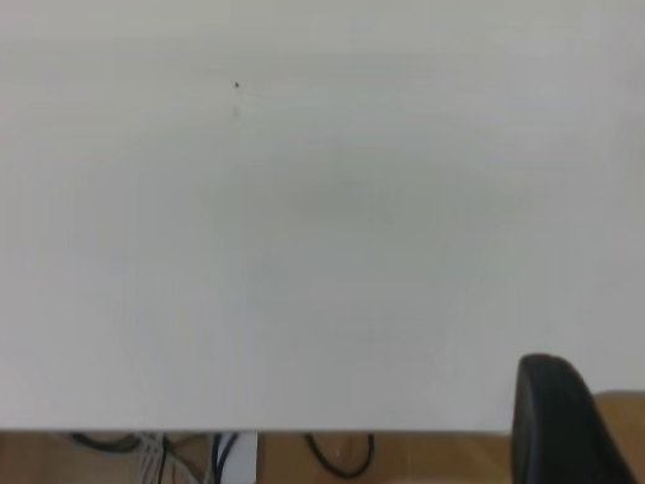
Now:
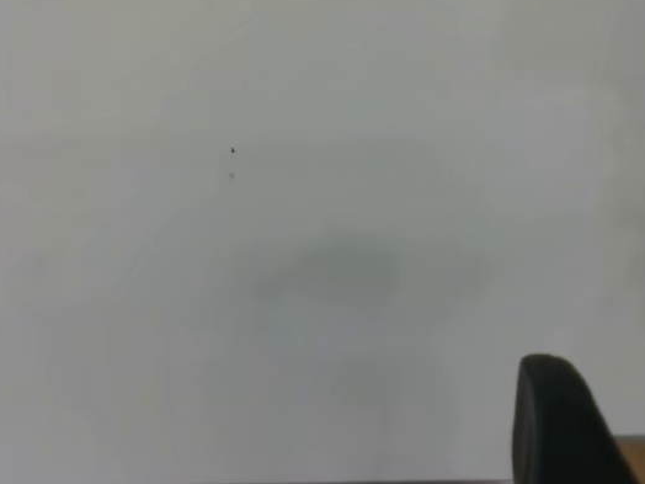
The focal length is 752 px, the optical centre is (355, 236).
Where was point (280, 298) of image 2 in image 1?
[283, 243]
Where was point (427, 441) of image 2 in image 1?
[430, 392]
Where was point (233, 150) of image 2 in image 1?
[236, 85]
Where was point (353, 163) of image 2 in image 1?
[362, 102]
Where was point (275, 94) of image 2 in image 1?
[281, 25]
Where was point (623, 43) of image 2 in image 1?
out of view
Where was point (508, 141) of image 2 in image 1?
[526, 82]
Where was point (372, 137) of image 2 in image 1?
[382, 75]
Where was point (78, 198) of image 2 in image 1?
[75, 132]
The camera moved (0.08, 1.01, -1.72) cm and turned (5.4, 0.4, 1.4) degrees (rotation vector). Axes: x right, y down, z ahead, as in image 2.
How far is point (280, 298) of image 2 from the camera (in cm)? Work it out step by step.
Match in image 1: (283, 243)
Lens distortion: small
With the camera's turn undone = (283, 243) rotated by (-5.4, -0.4, -1.4) degrees = (278, 316)
Shift in y = 316 - 298 = 18 px
Pixels from centre = 316 - 236 = 80 px
Depth = (focal length * move down - pixels from centre * move ahead) / shift = (752 * 1.01 - 80 * (-1.72)) / 18 = (759.52 - (-137.6)) / 18 = 897.12 / 18 = 49.8 cm
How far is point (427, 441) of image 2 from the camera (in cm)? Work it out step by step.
Match in image 1: (430, 392)
Lens distortion: small
With the camera's turn undone = (430, 392) rotated by (-5.4, -0.4, -1.4) degrees = (431, 466)
Shift in y = 466 - 441 = 25 px
Pixels from centre = 466 - 236 = 230 px
Depth = (focal length * move down - pixels from centre * move ahead) / shift = (752 * 1.01 - 230 * (-1.72)) / 25 = (759.52 - (-395.6)) / 25 = 1155.12 / 25 = 46.2 cm
